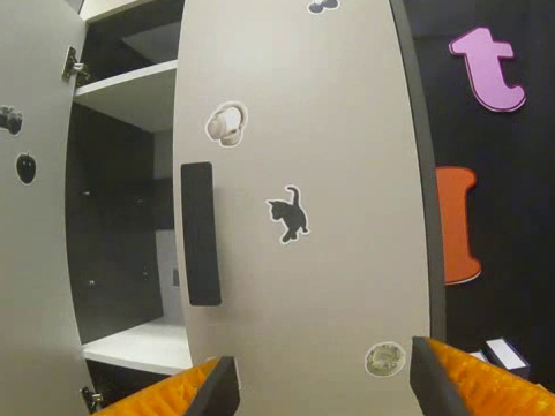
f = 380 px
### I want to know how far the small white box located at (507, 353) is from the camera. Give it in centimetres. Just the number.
49.2

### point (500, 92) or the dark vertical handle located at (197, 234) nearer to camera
dark vertical handle located at (197, 234)

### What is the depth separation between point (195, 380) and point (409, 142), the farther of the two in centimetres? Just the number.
23.3

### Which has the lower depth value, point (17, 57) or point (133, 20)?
point (17, 57)

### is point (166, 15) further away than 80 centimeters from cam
No.

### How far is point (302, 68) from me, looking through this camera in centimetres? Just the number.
39.3

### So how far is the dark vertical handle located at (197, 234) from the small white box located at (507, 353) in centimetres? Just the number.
54.5

